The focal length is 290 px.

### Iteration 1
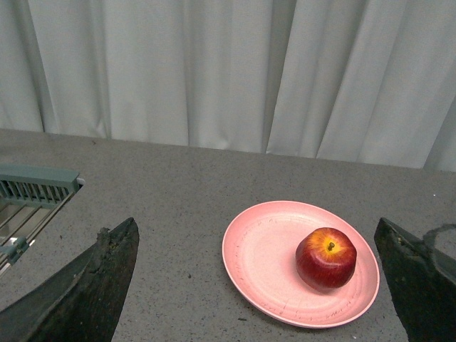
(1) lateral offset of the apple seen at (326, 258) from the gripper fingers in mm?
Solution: right 115

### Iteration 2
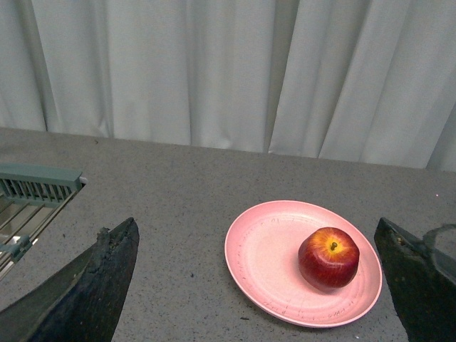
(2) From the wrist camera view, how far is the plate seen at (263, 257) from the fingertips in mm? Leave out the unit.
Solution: 359
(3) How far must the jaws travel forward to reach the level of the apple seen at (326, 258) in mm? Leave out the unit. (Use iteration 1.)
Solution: 180
